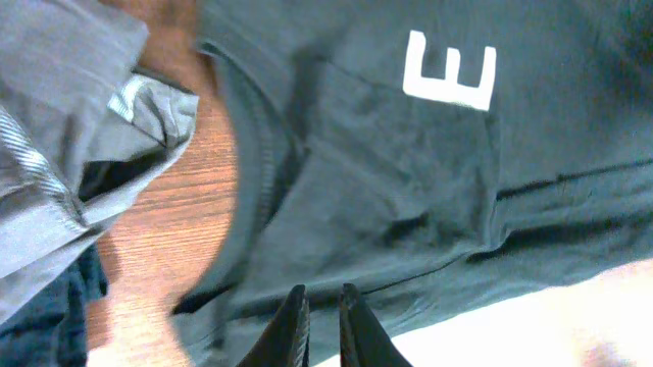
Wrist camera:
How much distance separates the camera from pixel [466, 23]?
I'd estimate 262 millimetres.
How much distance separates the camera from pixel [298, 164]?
I'd estimate 234 millimetres.
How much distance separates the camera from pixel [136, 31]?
I'd estimate 170 millimetres.
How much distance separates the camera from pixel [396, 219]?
I'd estimate 266 millimetres.
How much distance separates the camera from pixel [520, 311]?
I'd estimate 331 millimetres.
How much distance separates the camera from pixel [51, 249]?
I'd estimate 138 millimetres.
